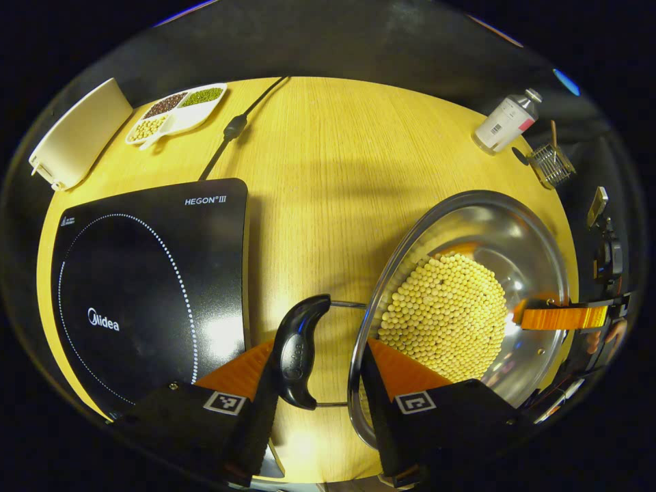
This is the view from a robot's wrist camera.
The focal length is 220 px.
**What's the camera's distance to the spot at pixel [416, 312] (centimeters)?**
Approximately 16.8 cm

**Depth-wise, the spot at pixel [391, 408] or the spot at pixel [417, 182]: which comes first?**
The spot at pixel [391, 408]

**Camera distance of the spot at pixel [385, 376] (centimeters)?**
Approximately 8.5 cm

**Find the depth of the spot at pixel [431, 342]. I need it in centimeters.**
Approximately 16.1 cm

**How far into the scene is the spot at pixel [160, 152], counting from the camera (centimeters)?**
Approximately 19.8 cm

**Estimate the camera's range to the spot at pixel [231, 167]. I need it in centimeters.**
Approximately 19.7 cm

**need distance the spot at pixel [416, 312] to the spot at pixel [160, 152]
I need it in centimeters.**
Approximately 36.0 cm

